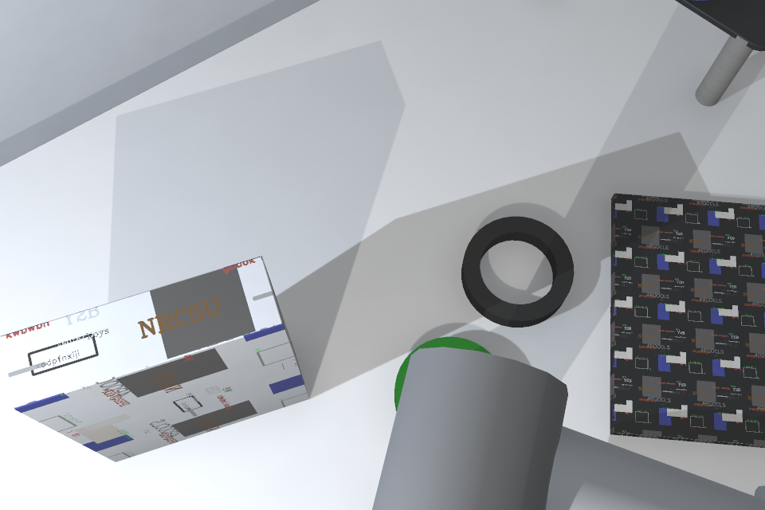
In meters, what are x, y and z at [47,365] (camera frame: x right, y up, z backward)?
(-0.233, -0.077, -0.665)

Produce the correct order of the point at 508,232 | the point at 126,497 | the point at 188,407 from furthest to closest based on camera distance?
the point at 508,232, the point at 126,497, the point at 188,407

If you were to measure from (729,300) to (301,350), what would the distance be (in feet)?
1.398

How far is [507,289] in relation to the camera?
965 millimetres

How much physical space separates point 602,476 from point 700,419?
560 millimetres

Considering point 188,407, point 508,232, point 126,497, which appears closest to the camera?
point 188,407

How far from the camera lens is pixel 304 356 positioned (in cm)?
94.1

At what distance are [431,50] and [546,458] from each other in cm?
75.7

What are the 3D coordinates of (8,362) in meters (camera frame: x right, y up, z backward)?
(-0.260, -0.075, -0.666)

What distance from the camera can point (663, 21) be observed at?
1.072 meters

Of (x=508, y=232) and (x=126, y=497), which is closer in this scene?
(x=126, y=497)

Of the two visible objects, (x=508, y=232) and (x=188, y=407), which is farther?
(x=508, y=232)

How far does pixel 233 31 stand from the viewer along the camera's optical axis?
1.166 meters

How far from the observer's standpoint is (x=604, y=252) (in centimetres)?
97.9

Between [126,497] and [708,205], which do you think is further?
[708,205]

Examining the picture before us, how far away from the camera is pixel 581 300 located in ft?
3.154

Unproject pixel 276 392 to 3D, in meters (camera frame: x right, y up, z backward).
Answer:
(-0.095, -0.123, -0.856)

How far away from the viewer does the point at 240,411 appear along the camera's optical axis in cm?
88.0

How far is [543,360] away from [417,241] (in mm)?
175

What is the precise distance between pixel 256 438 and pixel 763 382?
1.605 feet

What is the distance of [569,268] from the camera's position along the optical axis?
947 mm

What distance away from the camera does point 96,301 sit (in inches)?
37.79

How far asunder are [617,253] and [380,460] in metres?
0.315
